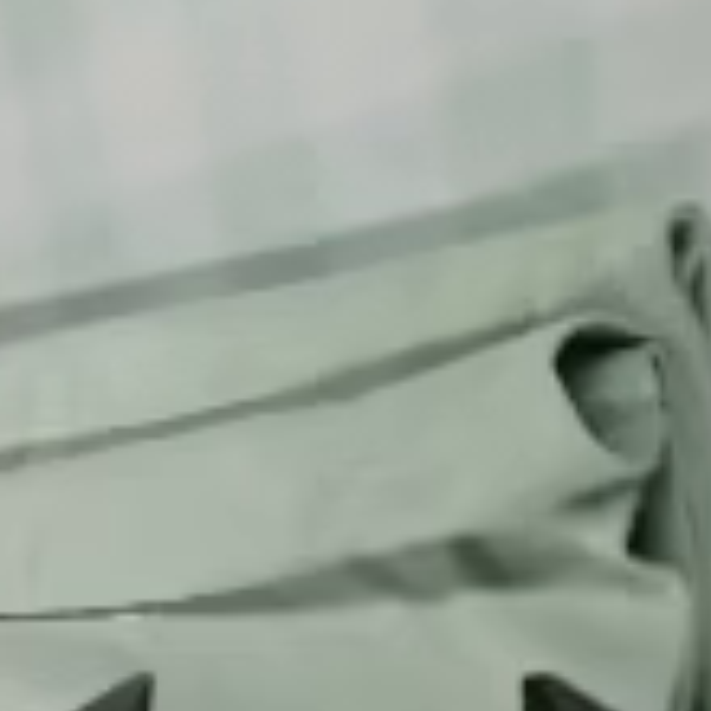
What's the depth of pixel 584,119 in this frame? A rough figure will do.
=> Roughly 11 inches.
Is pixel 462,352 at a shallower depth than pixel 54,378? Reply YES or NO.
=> YES.
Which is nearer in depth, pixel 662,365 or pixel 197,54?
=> Pixel 662,365.
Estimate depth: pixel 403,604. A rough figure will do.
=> Roughly 13 inches.
